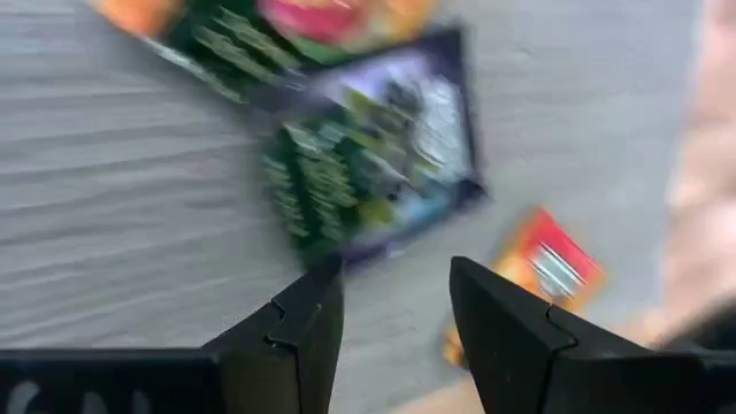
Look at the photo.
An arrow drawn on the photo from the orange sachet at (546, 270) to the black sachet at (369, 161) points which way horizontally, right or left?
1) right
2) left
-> 2)
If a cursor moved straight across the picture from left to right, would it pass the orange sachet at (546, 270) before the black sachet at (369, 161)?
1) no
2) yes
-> 1)
